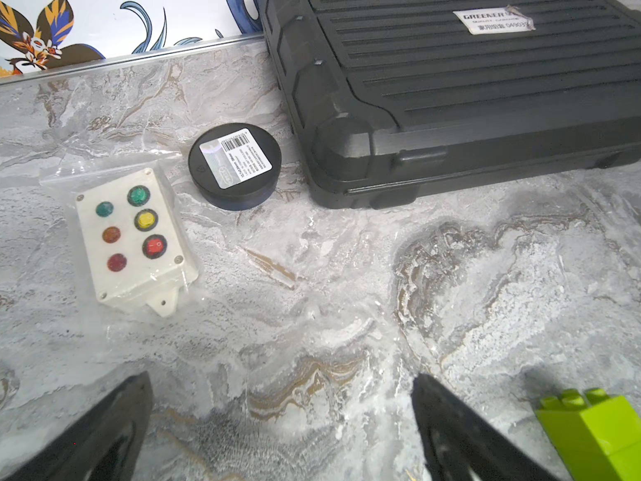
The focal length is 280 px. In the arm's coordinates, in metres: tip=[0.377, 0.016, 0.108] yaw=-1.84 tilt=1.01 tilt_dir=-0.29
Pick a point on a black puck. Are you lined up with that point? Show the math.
Black puck: pixel (244, 193)
Where the gripper would land if it went straight down: (277, 401)
Error right in the image ≈ -0.029 m
Error up in the image ≈ 0.141 m
Image right, in the arm's axes = (cos(yaw), sin(yaw)) = (cos(-1.84), sin(-1.84)) = (-0.266, -0.964)
Image up, in the arm's axes = (-sin(yaw), cos(yaw)) = (0.964, -0.266)
Move = error right × image right + error up × image up = -0.029 × (-0.266, -0.964) + 0.141 × (0.964, -0.266) = (0.144, -0.010) m
New position = tip + move = (0.377, 0.016) + (0.144, -0.010) = (0.521, 0.006) m
Length of the move = √(0.144² + (-0.010)²) = 0.144 m
Lined up (within 0.02 m)? 0.144 ≥ 0.02, so no
